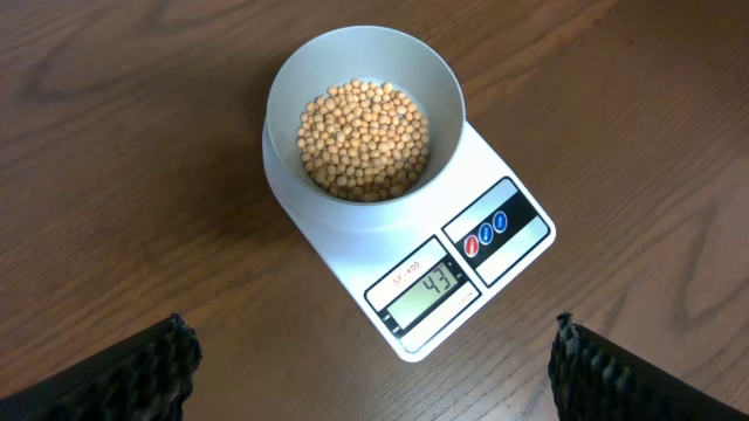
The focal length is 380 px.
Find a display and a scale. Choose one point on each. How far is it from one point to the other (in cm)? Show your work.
Display: pixel (430, 288), depth ~ 27.0 cm
Scale: pixel (425, 252), depth ~ 27.3 cm
Offset in the image plane ~ 2.6 cm
Depth offset = 27.3 - 27.0 = 0.3 cm
Straight-line distance = sqrt(offset in the image plane**2 + depth offset**2) = sqrt(2.6**2 + 0.3**2) = 2.6 cm
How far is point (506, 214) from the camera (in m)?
0.285
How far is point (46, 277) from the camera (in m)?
0.278
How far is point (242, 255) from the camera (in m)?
0.288
